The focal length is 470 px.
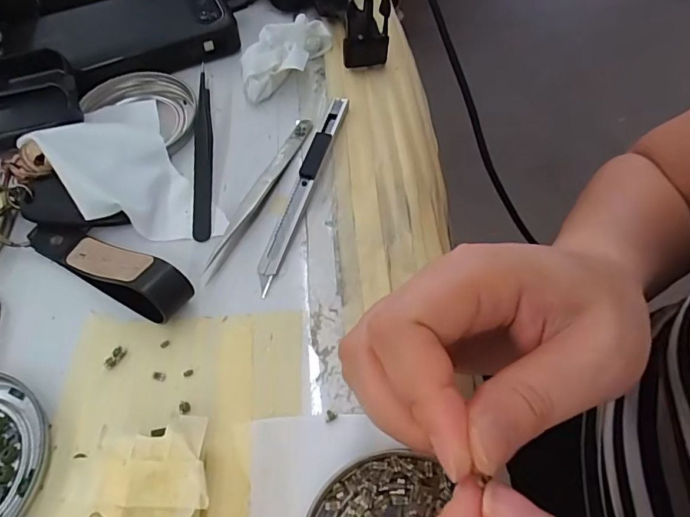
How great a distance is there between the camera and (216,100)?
1.030 feet

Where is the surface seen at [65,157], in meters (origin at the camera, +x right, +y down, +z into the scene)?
(-0.155, -0.056, 0.251)

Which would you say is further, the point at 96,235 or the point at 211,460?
the point at 96,235

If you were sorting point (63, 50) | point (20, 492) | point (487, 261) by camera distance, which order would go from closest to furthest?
1. point (487, 261)
2. point (20, 492)
3. point (63, 50)

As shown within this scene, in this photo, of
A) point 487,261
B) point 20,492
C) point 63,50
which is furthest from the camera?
point 63,50

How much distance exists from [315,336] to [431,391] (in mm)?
106

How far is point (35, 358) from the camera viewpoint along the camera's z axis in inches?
8.70

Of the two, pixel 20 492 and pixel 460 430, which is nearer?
pixel 460 430

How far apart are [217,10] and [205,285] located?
20.8cm

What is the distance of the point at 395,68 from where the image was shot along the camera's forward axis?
32.6cm

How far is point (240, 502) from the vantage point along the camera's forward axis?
19.2cm

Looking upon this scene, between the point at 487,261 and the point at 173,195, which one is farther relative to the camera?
the point at 173,195

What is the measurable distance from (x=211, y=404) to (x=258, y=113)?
0.190m

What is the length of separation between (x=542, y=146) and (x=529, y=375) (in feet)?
5.055

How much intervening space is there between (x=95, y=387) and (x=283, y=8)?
30.5 cm

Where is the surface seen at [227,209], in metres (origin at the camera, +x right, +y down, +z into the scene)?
(-0.068, -0.028, 0.267)

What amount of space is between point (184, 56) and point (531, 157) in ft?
4.674

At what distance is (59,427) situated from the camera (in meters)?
0.206

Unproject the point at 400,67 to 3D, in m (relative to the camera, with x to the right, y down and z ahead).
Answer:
(0.038, -0.134, 0.329)

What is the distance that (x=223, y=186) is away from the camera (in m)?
0.278

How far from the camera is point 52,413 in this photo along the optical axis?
8.21 inches

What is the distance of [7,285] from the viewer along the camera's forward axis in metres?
0.238

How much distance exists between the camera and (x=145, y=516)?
6.40 inches
